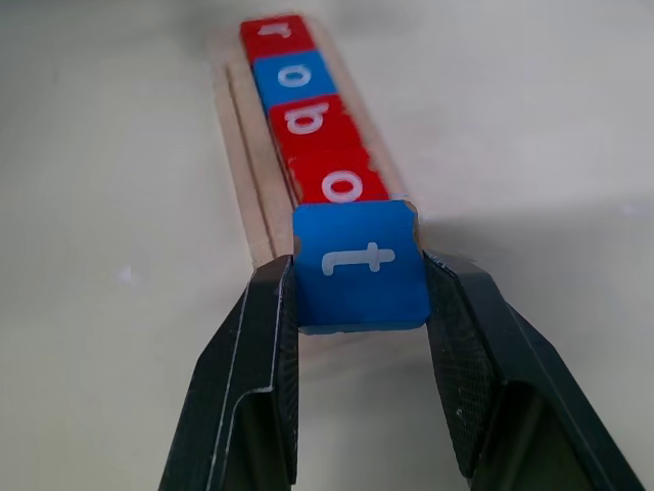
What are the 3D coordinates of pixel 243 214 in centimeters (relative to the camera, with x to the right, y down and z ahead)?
(-2.8, -1.1, 14.6)

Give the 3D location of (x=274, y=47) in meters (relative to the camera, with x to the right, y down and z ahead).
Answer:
(-0.022, -0.090, 0.183)

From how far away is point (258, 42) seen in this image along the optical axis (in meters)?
0.185

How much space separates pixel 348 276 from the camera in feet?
0.309

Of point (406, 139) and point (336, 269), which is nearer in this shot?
point (336, 269)

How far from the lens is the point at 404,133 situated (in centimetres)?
17.3

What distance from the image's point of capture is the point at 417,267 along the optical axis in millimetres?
94

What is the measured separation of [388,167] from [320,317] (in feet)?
0.297

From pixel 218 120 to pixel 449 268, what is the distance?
12.7cm

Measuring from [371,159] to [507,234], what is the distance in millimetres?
58

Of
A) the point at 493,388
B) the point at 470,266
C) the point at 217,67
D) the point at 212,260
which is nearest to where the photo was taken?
the point at 493,388

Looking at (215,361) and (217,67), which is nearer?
(215,361)

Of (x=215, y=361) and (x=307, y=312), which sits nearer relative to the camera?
(x=215, y=361)

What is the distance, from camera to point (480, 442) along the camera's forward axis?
0.209 ft

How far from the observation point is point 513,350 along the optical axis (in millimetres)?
61

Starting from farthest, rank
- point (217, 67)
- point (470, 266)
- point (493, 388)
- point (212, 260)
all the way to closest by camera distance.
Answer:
point (217, 67) > point (212, 260) > point (470, 266) > point (493, 388)

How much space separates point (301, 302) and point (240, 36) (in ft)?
0.519

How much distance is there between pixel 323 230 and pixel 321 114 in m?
0.079

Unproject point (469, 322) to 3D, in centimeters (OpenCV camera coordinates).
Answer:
(2.5, 1.3, 6.7)

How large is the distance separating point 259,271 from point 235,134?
0.095m

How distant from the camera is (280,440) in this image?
0.063 metres

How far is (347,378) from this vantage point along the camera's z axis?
0.097 meters

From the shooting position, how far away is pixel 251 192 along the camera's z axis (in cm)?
15.1
